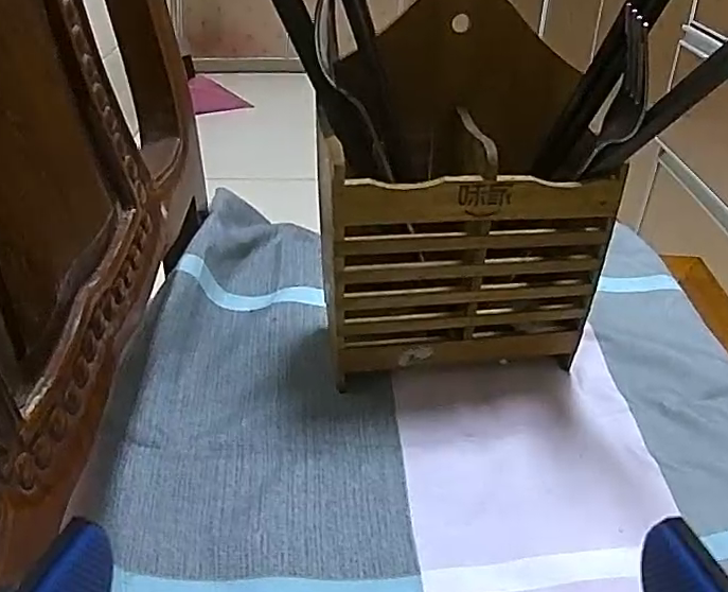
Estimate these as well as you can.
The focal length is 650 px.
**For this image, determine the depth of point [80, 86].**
Roughly 25.8cm

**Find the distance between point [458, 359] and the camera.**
Roughly 35.7cm

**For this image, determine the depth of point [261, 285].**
Roughly 43.1cm

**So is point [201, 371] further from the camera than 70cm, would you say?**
No

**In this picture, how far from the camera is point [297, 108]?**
Roughly 192.2cm

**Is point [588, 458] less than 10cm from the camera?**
No

